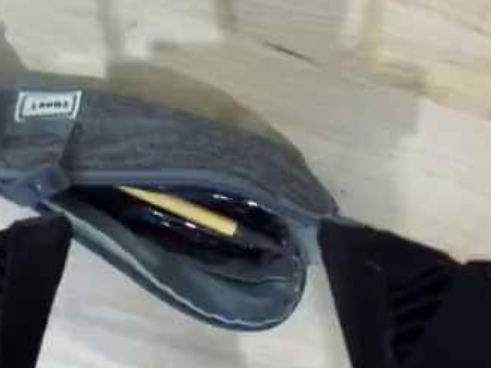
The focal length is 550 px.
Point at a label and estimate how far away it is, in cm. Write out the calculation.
Pixel: (39, 102)
Edge pixels: (17, 106), (78, 106)
Span in the image = 78 - 17 = 61 px
Physical span ≈ 3.6 cm
Depth = focal length · physical span / span in the image = 550 · 3.6 / 61 = 32.5 cm
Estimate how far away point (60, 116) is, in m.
0.308
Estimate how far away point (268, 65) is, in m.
0.337
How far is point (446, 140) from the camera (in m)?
0.350
